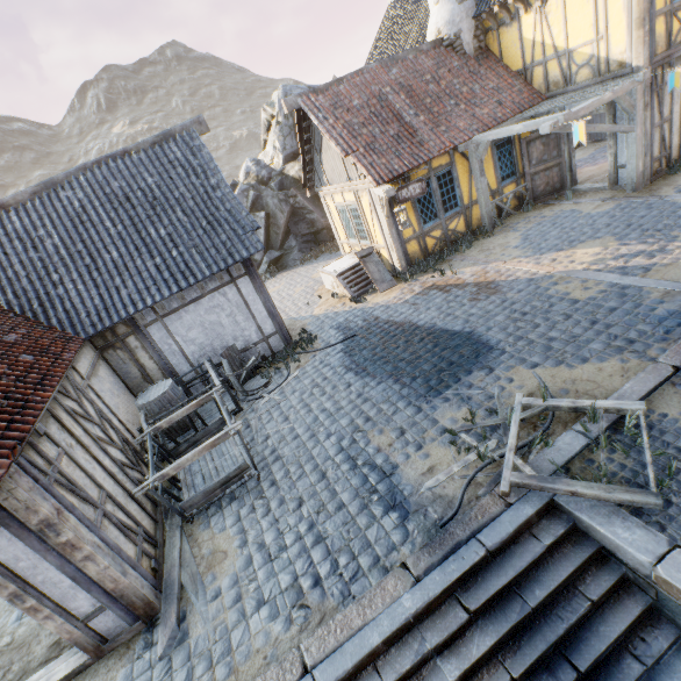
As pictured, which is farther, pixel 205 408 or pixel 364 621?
pixel 205 408

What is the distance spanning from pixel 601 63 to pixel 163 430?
14.4 m

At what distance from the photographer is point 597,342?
250 inches

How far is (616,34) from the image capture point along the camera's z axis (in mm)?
9624

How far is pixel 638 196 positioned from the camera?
10473mm

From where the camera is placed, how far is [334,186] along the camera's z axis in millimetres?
12656

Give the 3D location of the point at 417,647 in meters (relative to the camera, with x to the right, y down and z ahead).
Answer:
(0.79, 3.17, 3.82)

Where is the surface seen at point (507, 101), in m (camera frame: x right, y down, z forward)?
(5.10, -7.32, 11.60)

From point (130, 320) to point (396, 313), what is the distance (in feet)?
21.5

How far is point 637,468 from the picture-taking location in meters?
4.43

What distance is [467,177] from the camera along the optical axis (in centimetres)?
1188

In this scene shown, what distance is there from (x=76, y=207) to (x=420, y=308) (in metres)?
8.53

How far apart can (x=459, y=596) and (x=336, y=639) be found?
1.41m

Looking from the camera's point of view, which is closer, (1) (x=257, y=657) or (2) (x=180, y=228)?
(1) (x=257, y=657)

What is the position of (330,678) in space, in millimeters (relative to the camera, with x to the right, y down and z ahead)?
(-103, 3397, 3710)

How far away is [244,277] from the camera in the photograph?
946 cm

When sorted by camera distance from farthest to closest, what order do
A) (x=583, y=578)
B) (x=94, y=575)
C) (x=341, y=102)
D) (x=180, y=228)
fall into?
(x=341, y=102)
(x=180, y=228)
(x=94, y=575)
(x=583, y=578)

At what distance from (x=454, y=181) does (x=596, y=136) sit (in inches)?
384

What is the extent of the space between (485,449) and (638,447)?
1743 mm

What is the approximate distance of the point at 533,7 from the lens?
10837mm

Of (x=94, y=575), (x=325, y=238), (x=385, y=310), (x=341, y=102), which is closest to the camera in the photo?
(x=94, y=575)

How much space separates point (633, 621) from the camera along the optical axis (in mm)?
3909

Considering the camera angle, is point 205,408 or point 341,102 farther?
point 341,102
